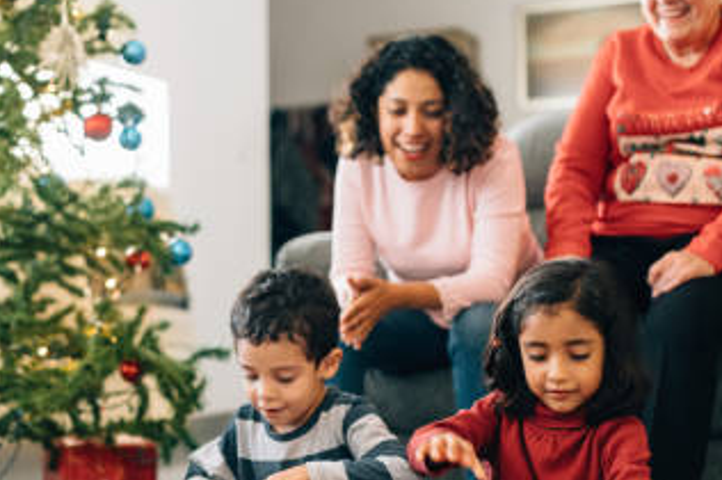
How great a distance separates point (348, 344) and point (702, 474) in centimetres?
72

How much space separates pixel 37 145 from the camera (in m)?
2.51

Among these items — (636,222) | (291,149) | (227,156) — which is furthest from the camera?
(291,149)

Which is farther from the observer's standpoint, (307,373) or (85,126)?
(85,126)

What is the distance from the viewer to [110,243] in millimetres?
2579

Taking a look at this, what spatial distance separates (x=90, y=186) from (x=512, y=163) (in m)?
1.05

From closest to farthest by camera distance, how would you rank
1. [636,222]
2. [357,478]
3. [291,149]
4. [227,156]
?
1. [357,478]
2. [636,222]
3. [227,156]
4. [291,149]

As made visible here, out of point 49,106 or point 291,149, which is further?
point 291,149

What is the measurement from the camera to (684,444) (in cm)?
206

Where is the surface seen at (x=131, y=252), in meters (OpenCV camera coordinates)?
(-0.54, 0.03, 2.64)

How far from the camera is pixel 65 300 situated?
3845 millimetres

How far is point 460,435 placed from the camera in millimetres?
1606

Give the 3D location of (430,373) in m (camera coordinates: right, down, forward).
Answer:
(0.15, 0.28, 2.43)

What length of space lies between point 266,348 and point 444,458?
0.32 meters

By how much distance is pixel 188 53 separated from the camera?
187 inches

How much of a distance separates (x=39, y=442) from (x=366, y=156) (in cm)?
101

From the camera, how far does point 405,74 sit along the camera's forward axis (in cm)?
225

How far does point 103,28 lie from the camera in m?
2.63

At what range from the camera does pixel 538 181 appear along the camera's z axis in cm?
304

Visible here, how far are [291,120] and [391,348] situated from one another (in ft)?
15.4

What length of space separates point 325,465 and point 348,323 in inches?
21.3

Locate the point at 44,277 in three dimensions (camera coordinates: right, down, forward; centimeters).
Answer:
(-72, 8, 255)
